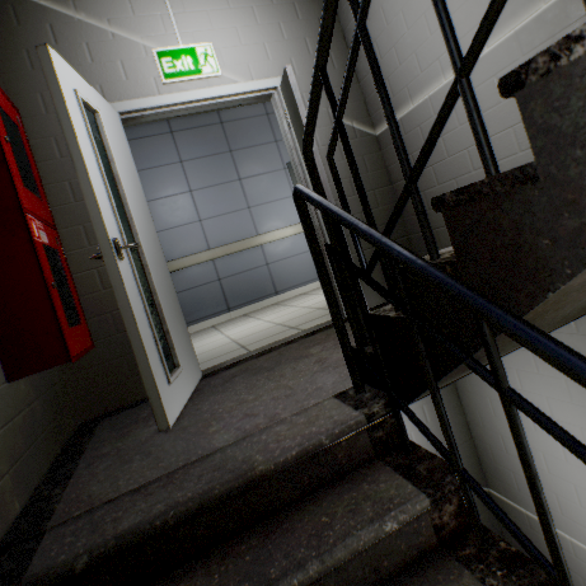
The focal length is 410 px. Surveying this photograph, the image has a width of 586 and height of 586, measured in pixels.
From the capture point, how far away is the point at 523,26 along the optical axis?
2076 mm

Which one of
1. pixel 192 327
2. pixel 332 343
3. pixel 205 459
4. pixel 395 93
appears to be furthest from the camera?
pixel 192 327

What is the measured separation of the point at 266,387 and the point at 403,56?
265 centimetres

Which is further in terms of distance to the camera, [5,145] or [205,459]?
[5,145]

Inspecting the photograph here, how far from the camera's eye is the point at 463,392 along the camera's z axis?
151 inches

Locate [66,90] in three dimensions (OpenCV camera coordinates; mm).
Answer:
(-1193, -1074, 2085)

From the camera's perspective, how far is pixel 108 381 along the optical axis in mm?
3022

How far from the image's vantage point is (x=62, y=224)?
292cm

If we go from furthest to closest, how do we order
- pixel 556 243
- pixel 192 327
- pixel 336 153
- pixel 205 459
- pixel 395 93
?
pixel 192 327 → pixel 336 153 → pixel 395 93 → pixel 205 459 → pixel 556 243

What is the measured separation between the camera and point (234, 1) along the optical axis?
10.7 ft

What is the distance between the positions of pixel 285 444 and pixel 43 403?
1611mm

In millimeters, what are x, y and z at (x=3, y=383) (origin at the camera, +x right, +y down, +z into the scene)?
(-1342, 406, 1986)

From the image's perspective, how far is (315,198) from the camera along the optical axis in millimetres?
1562

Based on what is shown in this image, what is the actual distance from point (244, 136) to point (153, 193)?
1.77 meters

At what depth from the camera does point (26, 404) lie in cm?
218

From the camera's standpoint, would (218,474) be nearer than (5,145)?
Yes

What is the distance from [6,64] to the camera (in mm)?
2798

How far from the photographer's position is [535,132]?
2.36 feet

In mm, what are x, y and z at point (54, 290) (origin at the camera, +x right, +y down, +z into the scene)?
(-1225, -25, 2140)

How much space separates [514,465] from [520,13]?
11.1ft

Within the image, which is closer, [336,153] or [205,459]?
[205,459]

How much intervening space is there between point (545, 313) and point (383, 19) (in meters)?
2.99

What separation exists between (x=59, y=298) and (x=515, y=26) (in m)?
2.92
